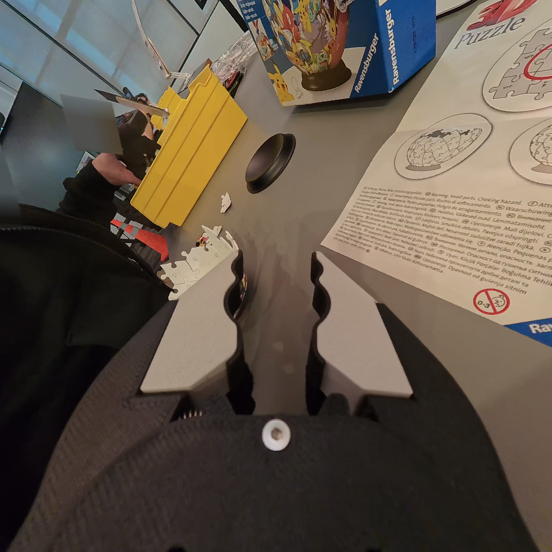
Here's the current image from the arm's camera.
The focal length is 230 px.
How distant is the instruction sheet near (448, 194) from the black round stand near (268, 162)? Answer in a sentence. The estimated distance from the instruction sheet near (448, 194) to the black round stand near (268, 162) is 214 mm.
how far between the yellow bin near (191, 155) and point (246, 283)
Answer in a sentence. The segment joining the yellow bin near (191, 155) and point (246, 283) has a length of 344 mm.
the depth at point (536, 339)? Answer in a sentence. From where the picture was taken, point (536, 339) is about 89 mm away.
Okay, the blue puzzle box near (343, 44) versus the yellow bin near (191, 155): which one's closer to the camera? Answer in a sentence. Of the blue puzzle box near (343, 44) and the yellow bin near (191, 155), the shallower in depth is the blue puzzle box.
